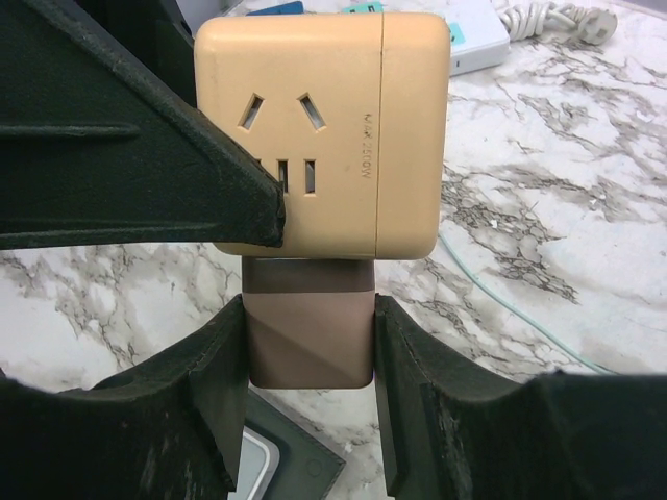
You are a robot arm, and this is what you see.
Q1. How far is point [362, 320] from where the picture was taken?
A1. 119 millimeters

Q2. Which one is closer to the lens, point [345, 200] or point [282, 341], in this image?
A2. point [345, 200]

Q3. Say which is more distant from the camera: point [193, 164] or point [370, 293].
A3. point [370, 293]

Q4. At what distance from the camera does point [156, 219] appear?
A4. 90 millimeters

